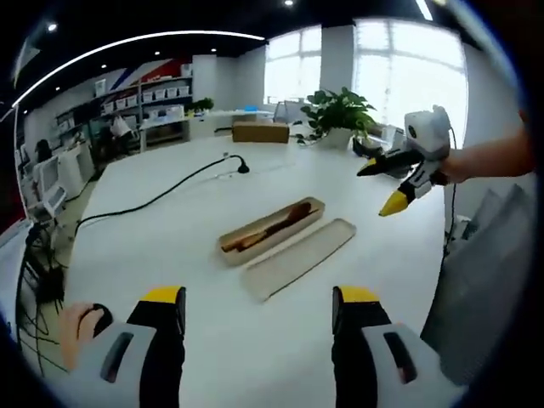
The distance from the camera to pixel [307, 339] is 17 cm.
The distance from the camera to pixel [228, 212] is 37 cm.
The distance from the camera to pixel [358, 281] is 23 cm.
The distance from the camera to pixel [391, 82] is 162 cm.
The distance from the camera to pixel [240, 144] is 88 cm.
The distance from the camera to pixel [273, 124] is 91 cm.
